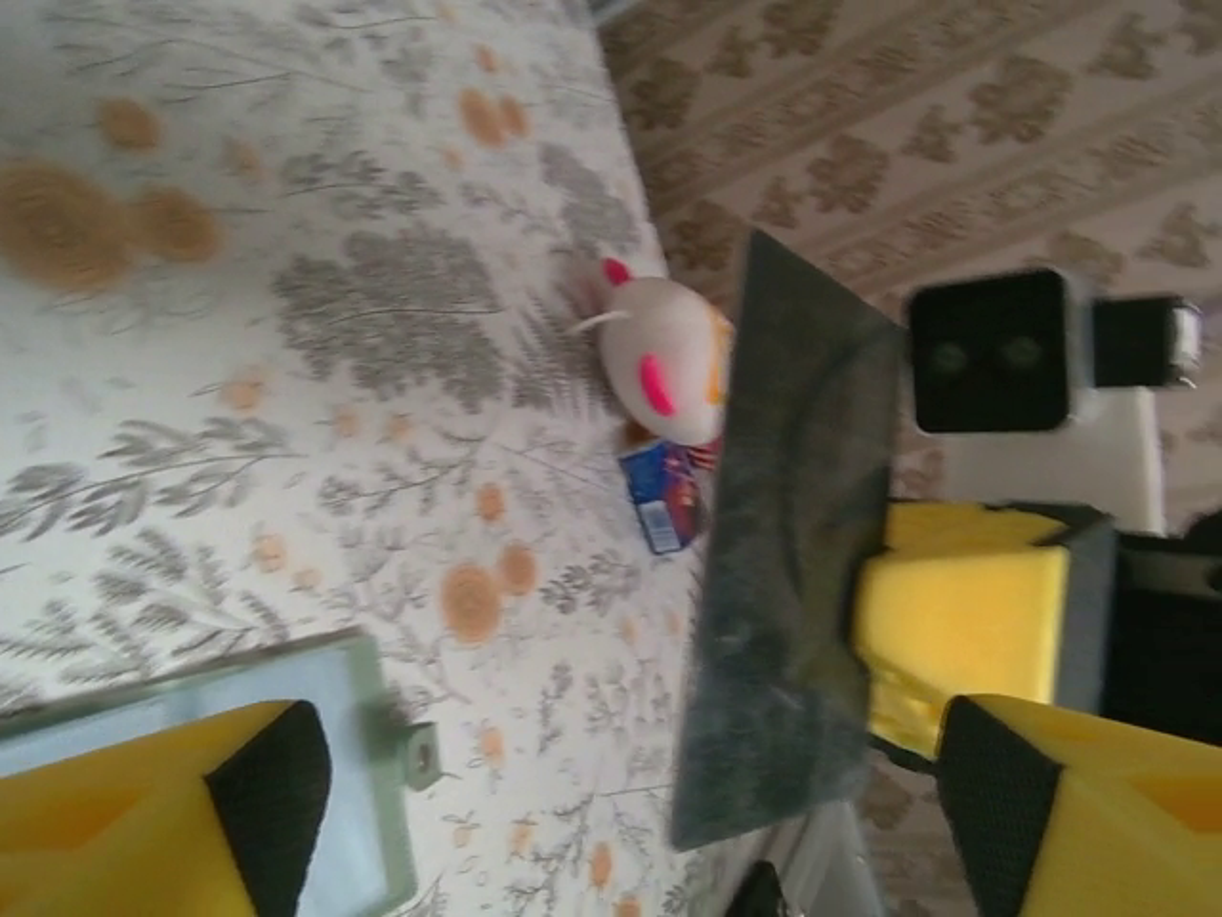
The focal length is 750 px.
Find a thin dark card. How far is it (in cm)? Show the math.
Location: (795, 553)
Edges: (761, 827), (836, 284)
Span in pixels = √((836 − 761)² + (827 − 284)²) = 548 px
True span ≈ 8.4 cm
Depth = focal length × true span / span in pixels = 750 × 8.4 / 548 = 11.5 cm
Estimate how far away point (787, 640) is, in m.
0.112
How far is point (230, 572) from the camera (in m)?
0.267
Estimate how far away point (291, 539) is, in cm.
29.0
